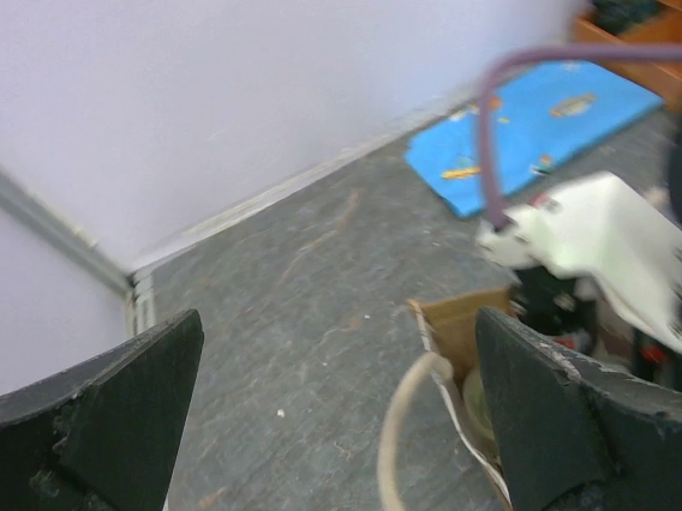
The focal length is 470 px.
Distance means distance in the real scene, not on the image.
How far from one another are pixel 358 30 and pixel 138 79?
0.924 ft

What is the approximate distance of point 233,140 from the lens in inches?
26.02

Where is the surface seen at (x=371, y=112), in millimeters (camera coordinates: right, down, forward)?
(45, -211, 688)

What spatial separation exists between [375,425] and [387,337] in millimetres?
97

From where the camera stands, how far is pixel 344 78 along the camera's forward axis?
2.104ft

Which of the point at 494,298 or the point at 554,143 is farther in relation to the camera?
the point at 554,143

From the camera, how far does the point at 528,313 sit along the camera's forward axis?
1.020 ft

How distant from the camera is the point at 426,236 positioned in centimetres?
58.5

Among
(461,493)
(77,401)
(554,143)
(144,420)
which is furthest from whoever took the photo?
(554,143)

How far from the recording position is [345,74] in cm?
63.8

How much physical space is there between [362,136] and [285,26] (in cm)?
19.7

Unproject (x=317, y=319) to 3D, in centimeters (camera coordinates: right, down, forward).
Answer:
(-2.8, 7.8, 57.0)

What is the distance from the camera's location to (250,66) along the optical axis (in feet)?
1.96

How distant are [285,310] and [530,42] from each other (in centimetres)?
52.4

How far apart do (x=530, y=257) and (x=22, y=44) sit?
58.0 cm

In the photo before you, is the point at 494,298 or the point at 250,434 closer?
the point at 494,298

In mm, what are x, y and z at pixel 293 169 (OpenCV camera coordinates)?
(-73, -132, 720)

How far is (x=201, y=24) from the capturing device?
546 millimetres

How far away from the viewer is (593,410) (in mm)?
78

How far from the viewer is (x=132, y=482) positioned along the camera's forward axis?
10.0 cm

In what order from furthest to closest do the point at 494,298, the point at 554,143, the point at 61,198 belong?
the point at 61,198, the point at 554,143, the point at 494,298

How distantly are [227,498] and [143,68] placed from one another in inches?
19.59

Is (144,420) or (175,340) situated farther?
(175,340)
